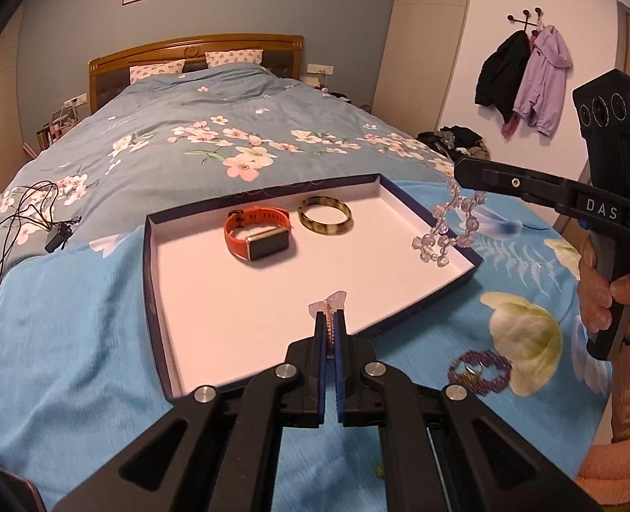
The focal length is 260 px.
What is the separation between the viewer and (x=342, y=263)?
25.1cm

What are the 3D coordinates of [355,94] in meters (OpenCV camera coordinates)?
(0.389, -1.618, 2.253)

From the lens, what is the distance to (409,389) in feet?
0.220

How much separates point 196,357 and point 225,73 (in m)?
1.878

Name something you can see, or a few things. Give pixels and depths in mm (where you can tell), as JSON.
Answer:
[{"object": "bright blue floral blanket", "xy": [70, 318]}, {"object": "small metal ring", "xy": [480, 371]}, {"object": "pale translucent charm", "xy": [330, 303], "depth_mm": 130}]

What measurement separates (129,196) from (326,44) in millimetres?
2299

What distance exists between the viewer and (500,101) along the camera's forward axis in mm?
1062

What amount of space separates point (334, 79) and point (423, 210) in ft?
7.863

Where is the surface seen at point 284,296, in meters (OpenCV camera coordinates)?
(-0.025, 0.034, 0.214)

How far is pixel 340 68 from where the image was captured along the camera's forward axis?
199.7cm

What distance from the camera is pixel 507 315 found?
0.220m

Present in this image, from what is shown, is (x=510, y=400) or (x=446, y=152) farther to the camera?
(x=446, y=152)

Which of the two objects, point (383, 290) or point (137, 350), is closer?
point (137, 350)

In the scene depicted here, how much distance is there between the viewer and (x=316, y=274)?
235mm

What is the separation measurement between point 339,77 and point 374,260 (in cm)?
248.7

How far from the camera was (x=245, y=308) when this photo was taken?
0.200 m

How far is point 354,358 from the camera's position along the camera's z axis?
88 mm

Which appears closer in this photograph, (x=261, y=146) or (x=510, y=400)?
(x=510, y=400)
